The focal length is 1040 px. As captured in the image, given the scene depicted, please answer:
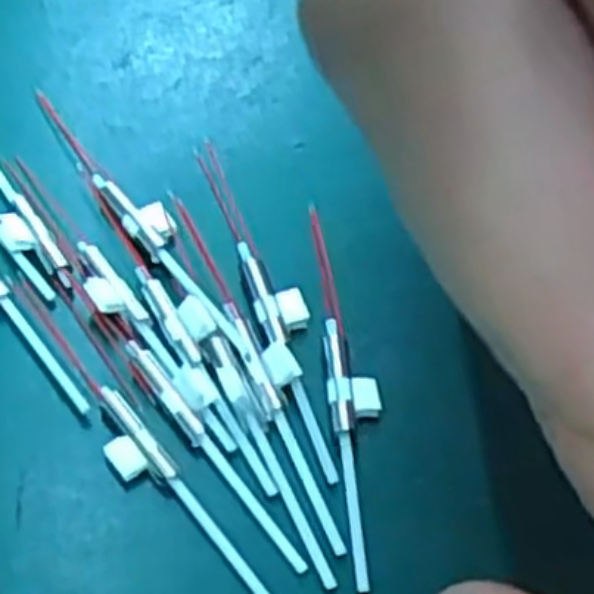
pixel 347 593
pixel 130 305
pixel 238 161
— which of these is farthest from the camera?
pixel 238 161

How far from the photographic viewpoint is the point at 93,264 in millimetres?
229

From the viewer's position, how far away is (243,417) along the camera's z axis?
21.3 centimetres

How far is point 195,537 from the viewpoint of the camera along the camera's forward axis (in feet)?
0.65

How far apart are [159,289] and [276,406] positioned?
3.7 cm

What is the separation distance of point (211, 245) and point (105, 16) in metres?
0.08

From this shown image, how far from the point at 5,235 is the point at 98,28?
0.07m

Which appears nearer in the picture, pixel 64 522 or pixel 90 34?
pixel 64 522

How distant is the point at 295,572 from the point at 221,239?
79mm

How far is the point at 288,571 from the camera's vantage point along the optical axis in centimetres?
19.7

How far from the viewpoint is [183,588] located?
19.4 cm

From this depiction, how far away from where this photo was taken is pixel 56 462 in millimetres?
205

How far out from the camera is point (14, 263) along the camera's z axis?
0.748 ft

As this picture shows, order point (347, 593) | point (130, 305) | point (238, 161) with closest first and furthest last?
point (347, 593) < point (130, 305) < point (238, 161)

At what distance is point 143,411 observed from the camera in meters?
0.21

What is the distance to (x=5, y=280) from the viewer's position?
0.23 m

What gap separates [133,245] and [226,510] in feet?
0.22

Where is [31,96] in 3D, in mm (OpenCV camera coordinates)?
(-66, -50, 259)

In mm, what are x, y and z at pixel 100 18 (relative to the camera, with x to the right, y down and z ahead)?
(-52, -73, 279)

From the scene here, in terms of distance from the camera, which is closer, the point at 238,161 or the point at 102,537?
the point at 102,537

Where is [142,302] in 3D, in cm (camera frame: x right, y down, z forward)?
(-3.3, 0.1, 22.4)

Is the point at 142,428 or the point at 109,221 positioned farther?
the point at 109,221

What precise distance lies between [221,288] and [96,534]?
0.06 metres
